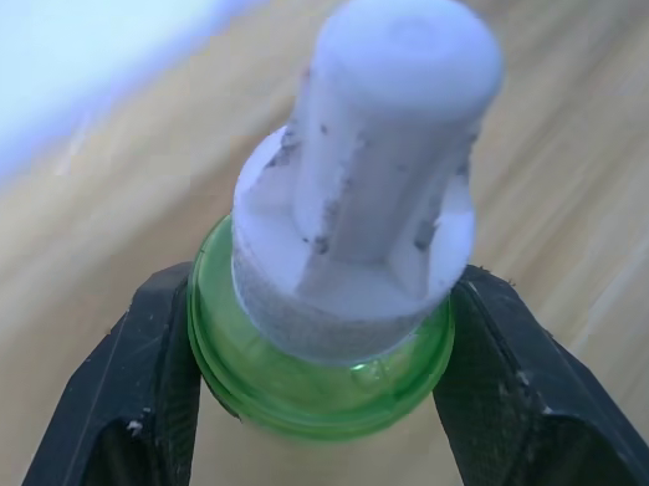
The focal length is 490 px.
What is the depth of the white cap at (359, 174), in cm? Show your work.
Actual span ≈ 2.7 cm
Endpoints: (251, 156), (469, 193)
Span in the image = sqrt((469 - 251)^2 + (193 - 156)^2) = 221 px
Depth = focal length * actual span / span in the image = 490 * 2.7 / 221 = 6.0 cm
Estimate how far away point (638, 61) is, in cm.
21.9
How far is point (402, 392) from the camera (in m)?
0.07
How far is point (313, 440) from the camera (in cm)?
6.8
